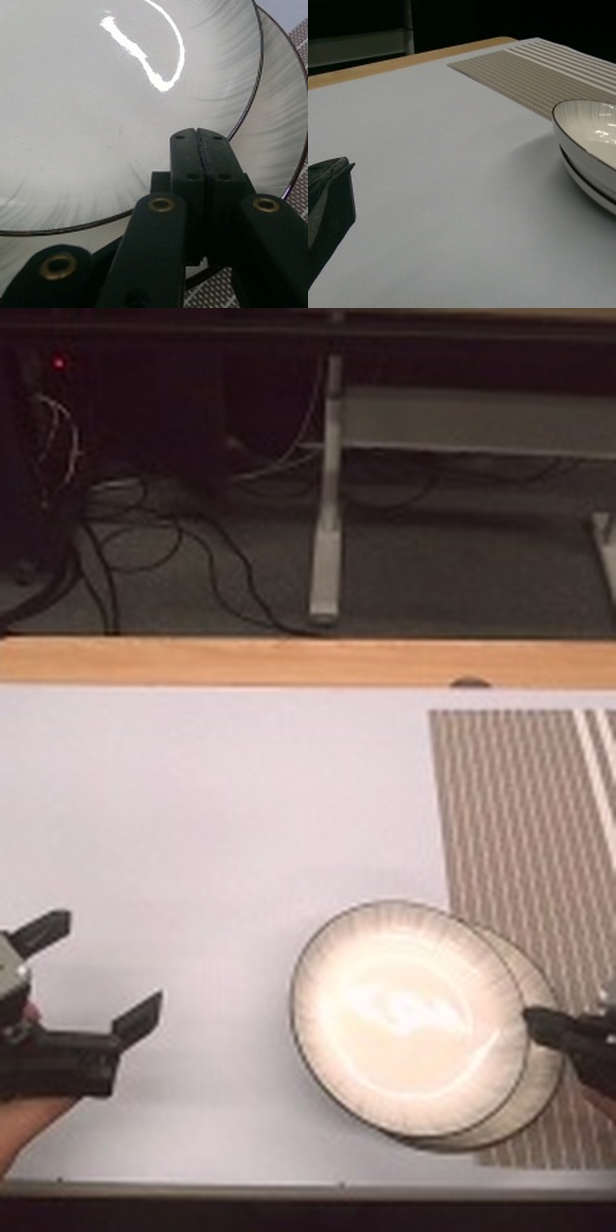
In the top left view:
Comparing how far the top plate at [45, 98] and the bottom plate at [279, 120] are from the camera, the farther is the top plate.
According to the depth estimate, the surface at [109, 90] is 18cm from the camera.
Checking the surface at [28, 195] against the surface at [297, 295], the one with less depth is the surface at [297, 295].
